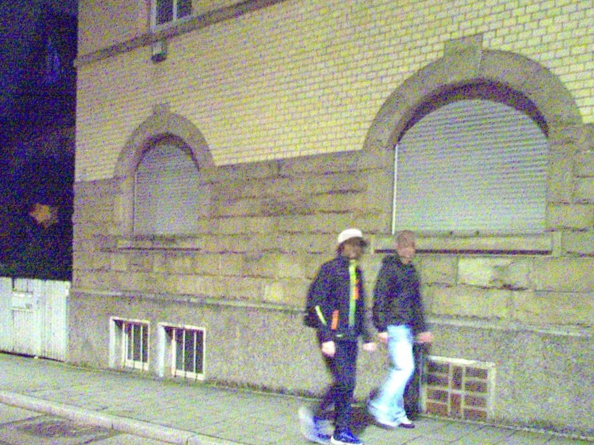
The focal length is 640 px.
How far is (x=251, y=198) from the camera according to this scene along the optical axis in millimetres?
8272

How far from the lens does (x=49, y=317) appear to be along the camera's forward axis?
11.2 meters

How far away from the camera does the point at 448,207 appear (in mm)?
6874

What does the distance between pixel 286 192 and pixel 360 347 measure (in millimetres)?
2839

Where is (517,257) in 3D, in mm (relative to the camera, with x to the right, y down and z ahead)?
(2062, 333, 6173)

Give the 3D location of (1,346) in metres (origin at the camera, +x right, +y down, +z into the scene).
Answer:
(-5.83, 2.36, 12.23)

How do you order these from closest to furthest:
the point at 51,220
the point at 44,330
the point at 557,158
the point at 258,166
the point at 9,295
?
the point at 557,158
the point at 258,166
the point at 44,330
the point at 9,295
the point at 51,220

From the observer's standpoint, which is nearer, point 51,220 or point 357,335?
point 357,335

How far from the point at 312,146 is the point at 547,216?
9.10 ft

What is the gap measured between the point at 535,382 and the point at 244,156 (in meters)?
4.45

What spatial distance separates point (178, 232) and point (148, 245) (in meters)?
0.51

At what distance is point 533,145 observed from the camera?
21.0 ft

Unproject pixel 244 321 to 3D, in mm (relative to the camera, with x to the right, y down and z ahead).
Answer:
(-674, 1237, 8148)

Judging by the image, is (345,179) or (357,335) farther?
(345,179)

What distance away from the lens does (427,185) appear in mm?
7037

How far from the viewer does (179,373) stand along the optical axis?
9.19 m

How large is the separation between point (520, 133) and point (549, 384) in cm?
234

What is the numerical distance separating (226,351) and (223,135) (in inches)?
111

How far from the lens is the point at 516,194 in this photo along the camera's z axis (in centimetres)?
645

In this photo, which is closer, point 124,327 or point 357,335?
point 357,335

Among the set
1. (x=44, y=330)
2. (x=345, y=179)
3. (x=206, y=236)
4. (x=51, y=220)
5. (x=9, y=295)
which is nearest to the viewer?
(x=345, y=179)

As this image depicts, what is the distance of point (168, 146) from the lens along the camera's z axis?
971cm

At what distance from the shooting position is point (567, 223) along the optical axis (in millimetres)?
5912
